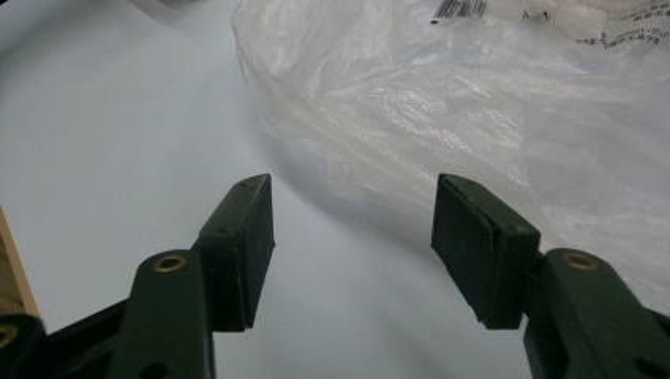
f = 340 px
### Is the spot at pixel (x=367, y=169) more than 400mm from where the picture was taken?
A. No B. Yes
A. No

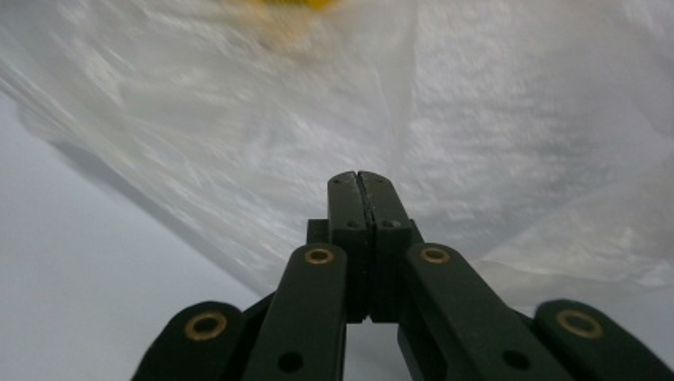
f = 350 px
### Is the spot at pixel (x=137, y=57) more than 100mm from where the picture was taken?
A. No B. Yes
B. Yes

